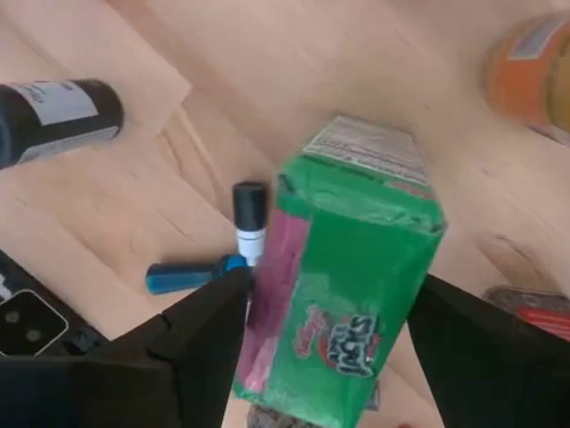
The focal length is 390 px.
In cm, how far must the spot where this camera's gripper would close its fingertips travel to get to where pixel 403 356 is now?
15.9

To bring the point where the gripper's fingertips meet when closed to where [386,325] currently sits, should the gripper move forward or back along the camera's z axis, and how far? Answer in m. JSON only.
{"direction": "back", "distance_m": 0.018}

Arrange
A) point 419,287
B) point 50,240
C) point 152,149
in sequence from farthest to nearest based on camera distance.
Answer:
point 50,240 > point 152,149 > point 419,287

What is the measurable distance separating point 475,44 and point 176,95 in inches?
5.95

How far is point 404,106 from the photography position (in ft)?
0.61

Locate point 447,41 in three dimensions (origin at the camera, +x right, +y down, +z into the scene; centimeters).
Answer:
(7.4, -7.8, 17.2)

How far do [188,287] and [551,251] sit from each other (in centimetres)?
20.4

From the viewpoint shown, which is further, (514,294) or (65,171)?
(65,171)

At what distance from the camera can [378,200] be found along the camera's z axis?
0.08 meters

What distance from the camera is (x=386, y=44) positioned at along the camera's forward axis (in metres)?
0.18

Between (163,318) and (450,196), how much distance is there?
0.17 metres

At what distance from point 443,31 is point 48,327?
0.30 metres

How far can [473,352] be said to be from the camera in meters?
0.07

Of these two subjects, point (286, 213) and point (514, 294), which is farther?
point (514, 294)

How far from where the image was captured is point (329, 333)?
94 millimetres

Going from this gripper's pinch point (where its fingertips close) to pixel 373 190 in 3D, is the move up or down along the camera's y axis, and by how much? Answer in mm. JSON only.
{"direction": "up", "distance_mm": 24}

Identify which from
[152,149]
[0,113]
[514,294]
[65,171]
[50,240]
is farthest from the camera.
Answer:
[50,240]

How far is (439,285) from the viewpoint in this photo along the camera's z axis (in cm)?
8.9

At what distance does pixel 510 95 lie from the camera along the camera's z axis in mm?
142

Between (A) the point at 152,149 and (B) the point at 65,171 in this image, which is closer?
(A) the point at 152,149

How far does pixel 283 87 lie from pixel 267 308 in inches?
5.21

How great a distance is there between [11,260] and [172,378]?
0.29 meters

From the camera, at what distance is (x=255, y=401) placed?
0.350 feet

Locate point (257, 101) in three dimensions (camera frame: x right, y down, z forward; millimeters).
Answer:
(-14, -59, 202)

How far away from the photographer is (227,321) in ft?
0.28

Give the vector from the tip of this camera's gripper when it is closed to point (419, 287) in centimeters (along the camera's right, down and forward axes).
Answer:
(1.7, -0.2, -2.1)

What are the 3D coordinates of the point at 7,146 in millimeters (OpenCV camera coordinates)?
(-111, -27, 157)
